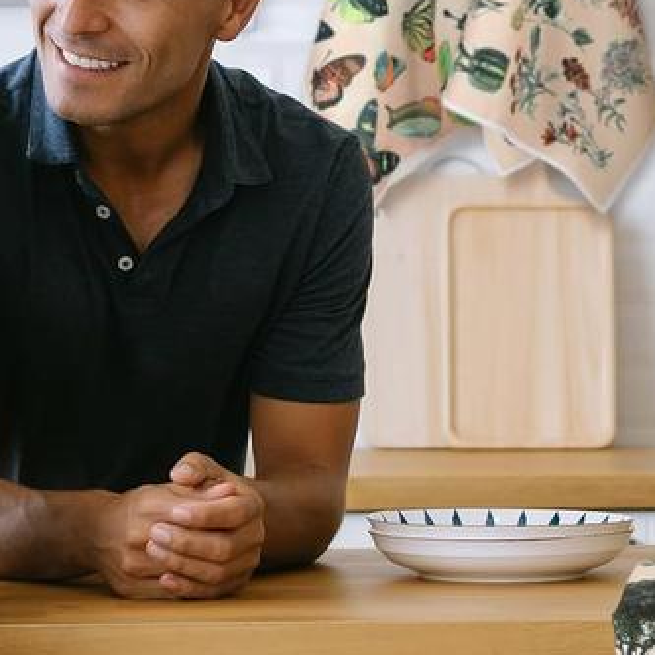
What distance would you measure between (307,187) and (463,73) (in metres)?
1.51

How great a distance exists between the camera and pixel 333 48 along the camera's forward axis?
343 cm

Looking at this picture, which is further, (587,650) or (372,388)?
(372,388)

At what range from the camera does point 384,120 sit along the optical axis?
3404 mm

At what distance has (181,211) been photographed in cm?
185

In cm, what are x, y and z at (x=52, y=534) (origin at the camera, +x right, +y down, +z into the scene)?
(-20, 15, 168)

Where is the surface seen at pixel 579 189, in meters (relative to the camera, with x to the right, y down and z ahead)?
(0.38, -0.21, 3.46)

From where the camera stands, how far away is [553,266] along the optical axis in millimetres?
3432

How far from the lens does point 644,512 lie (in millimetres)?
3043

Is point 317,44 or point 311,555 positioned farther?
point 317,44

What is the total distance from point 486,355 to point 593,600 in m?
1.85

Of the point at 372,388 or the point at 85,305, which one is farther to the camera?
the point at 372,388

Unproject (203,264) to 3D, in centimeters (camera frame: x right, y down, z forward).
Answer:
(-10, -5, 187)

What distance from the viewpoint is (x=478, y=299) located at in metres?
3.40

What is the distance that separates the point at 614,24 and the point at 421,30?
29cm

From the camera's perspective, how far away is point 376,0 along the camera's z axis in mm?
3422

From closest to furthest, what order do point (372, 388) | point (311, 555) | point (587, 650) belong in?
point (587, 650) < point (311, 555) < point (372, 388)

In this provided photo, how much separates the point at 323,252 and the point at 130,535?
16.0 inches

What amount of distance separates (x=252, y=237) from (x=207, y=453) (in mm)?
215

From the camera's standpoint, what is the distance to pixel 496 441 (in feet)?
11.1

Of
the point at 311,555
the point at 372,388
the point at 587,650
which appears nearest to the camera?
the point at 587,650

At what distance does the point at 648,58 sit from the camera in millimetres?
3478

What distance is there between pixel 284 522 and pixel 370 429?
5.27ft
